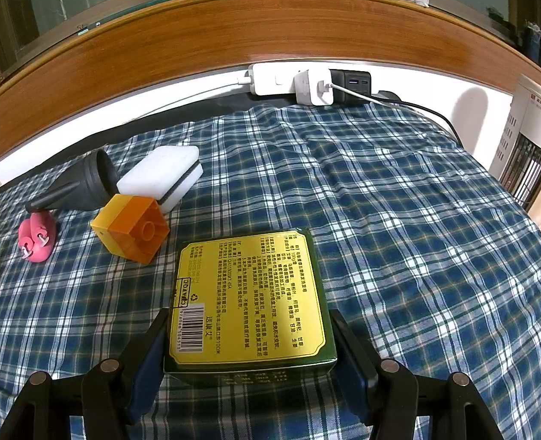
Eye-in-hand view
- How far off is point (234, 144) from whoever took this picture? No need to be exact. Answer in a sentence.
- I'd estimate 25 centimeters.
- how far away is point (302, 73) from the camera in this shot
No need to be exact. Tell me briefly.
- Approximately 29 centimeters.
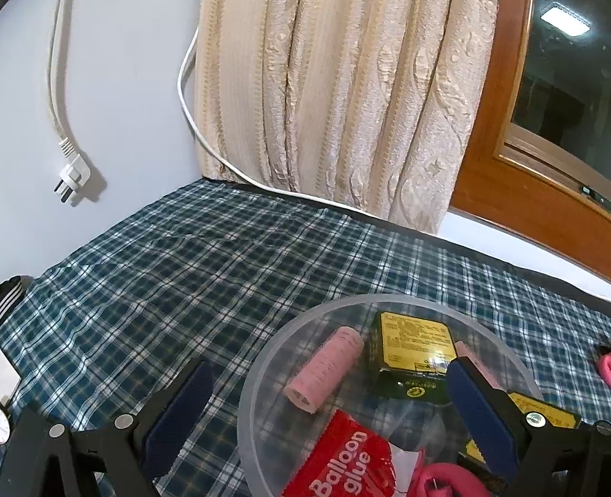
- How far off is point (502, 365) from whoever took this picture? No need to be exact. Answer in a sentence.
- I'd estimate 18 centimeters.
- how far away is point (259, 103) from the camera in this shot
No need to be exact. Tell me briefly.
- Approximately 37 centimeters.
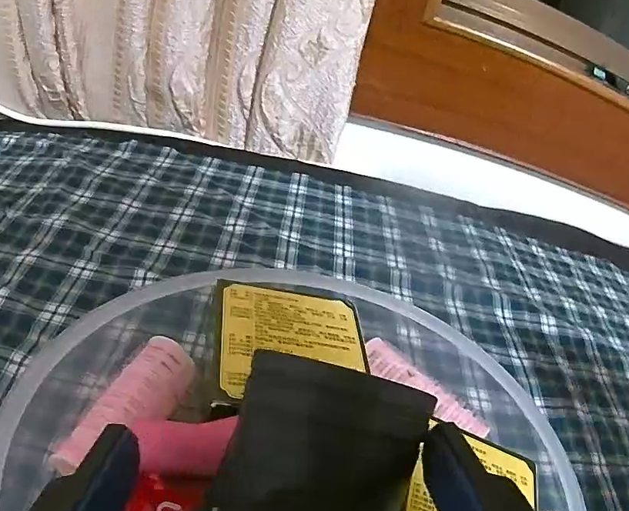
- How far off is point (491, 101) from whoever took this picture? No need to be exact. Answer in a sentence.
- I'd estimate 40 centimeters.
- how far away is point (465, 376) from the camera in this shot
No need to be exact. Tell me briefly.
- Approximately 21 centimeters.
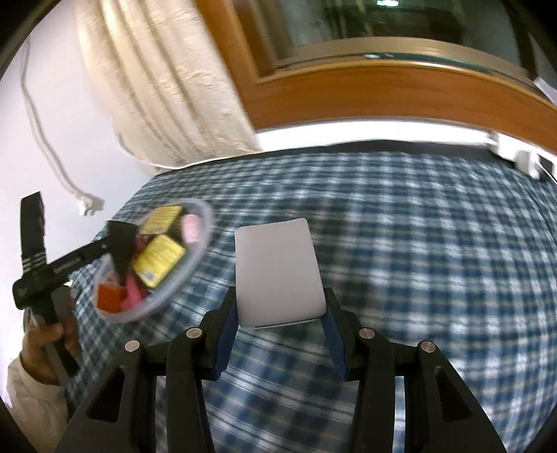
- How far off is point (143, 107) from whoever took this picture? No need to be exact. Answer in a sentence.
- I'd estimate 40 centimeters.
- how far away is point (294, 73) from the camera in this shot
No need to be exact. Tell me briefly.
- Approximately 31 centimeters.
